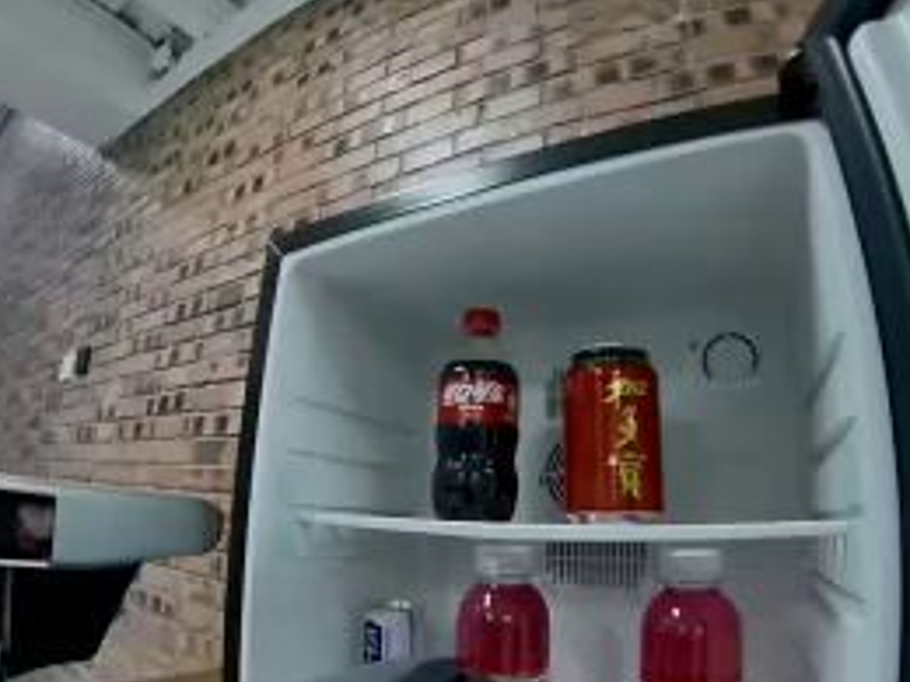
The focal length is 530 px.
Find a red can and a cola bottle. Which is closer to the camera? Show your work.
Red can: pixel (610, 438), depth: about 32.7 cm
Cola bottle: pixel (481, 417), depth: about 36.5 cm
Compare the depths: 32.7 < 36.5
Closer: red can
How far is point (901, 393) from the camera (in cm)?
16.0
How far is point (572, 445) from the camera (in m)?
0.347
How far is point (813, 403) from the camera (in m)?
0.314
